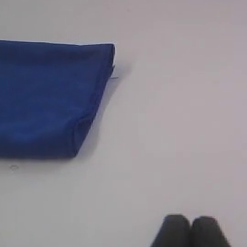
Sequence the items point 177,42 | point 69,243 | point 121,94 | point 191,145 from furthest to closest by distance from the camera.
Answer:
point 177,42, point 121,94, point 191,145, point 69,243

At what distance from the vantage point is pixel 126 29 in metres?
0.592

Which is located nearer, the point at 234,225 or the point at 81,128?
the point at 234,225

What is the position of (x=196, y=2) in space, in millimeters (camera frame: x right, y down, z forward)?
(108, -180, 665)

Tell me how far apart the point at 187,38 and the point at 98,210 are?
0.999 feet

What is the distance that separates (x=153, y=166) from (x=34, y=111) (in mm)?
128

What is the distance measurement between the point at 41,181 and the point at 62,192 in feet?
0.074

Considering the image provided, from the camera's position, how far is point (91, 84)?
0.459 m

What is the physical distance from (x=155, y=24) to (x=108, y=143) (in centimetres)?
25.7

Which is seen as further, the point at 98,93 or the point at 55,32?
the point at 55,32

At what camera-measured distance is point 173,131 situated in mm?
413

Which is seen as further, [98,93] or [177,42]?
[177,42]

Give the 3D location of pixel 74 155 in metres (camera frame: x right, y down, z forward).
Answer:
(-0.040, 0.026, 0.387)

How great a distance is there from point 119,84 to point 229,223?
21.4 centimetres

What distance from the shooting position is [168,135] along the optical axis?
408 mm

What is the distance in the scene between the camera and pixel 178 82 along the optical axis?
1.580 feet

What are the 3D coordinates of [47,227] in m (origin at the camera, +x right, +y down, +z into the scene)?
(-0.053, 0.073, 0.330)

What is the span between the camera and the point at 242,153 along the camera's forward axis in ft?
1.256

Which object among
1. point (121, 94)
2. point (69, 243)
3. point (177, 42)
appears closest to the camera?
point (69, 243)

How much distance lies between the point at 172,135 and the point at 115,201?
9.3 cm

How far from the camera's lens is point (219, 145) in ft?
1.291

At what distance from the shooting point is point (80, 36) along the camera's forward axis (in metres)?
0.578

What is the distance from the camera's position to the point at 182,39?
56.4 centimetres
